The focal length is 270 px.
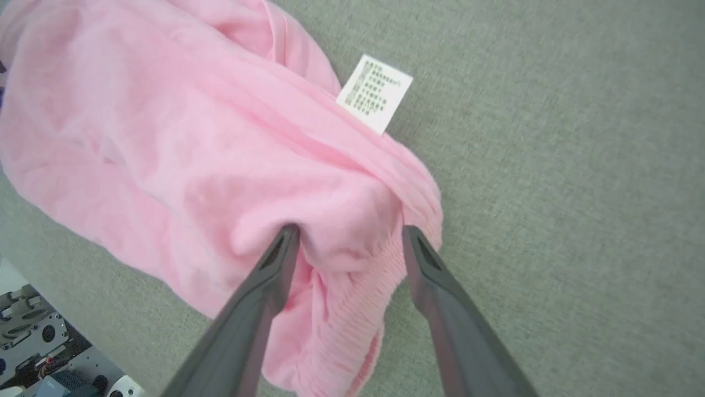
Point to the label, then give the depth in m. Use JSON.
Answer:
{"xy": [375, 94], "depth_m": 0.124}

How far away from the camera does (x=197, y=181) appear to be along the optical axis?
0.396 feet

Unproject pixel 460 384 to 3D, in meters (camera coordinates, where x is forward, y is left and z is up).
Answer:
(0.056, -0.023, -0.039)

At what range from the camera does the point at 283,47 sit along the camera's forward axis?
148 millimetres

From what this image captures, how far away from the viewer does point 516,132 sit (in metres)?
0.143

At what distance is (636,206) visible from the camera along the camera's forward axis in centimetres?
13.0

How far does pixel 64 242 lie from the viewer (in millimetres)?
175

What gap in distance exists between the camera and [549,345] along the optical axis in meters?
0.125

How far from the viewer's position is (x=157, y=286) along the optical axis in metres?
0.157

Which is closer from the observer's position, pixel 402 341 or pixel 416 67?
pixel 402 341

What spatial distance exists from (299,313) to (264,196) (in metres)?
0.053

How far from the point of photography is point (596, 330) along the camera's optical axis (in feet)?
0.405

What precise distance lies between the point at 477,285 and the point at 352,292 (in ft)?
0.208

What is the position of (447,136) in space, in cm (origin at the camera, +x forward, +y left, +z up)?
(14.5, -5.2, 3.3)

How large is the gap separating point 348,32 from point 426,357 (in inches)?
7.31

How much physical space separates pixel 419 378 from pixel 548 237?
0.309 feet

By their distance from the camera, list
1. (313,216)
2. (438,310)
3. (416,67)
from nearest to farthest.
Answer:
1. (438,310)
2. (313,216)
3. (416,67)

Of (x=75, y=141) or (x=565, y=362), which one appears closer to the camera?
(x=565, y=362)

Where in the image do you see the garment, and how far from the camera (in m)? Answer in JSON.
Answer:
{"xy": [164, 138], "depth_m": 0.141}
